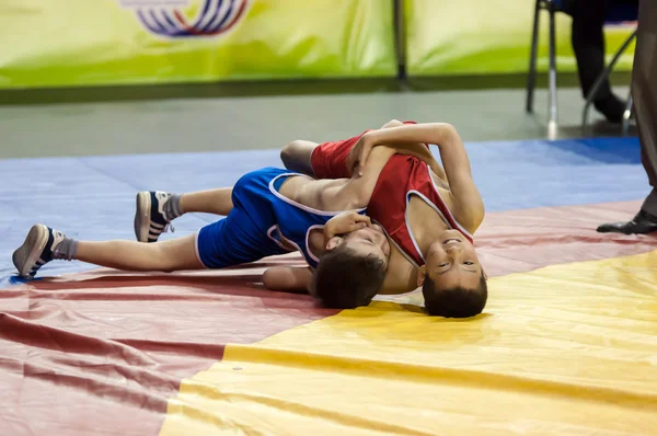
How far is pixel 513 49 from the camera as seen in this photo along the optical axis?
15.2m

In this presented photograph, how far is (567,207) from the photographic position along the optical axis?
7.52 metres

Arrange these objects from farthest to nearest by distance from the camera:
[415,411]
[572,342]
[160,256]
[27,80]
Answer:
1. [27,80]
2. [160,256]
3. [572,342]
4. [415,411]

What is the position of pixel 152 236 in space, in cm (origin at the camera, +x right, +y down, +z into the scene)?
(-65, 7, 619)

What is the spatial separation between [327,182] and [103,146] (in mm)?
5160

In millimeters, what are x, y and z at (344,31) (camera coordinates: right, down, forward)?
(141, -1656, 14883)

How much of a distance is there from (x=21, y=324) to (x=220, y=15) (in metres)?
10.1

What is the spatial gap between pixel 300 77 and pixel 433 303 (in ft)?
34.8

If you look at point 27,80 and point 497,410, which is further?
point 27,80

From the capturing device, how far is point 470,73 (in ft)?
50.8

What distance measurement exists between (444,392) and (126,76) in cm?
1097

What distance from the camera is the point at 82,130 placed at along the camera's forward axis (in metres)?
11.3

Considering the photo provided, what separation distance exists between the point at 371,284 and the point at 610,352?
30.8 inches

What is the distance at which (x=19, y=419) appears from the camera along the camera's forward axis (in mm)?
3555

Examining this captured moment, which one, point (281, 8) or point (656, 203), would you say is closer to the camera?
point (656, 203)

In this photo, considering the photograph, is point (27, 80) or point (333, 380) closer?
point (333, 380)

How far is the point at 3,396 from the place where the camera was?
3762mm

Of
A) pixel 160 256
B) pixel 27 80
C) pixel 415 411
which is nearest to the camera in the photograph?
pixel 415 411

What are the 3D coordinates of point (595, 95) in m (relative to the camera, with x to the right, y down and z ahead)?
(1.89, -0.86, 11.86)

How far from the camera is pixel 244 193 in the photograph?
5.59 metres

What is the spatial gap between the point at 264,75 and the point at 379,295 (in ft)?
32.4

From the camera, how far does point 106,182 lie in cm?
832

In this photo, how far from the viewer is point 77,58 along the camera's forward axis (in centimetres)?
1413
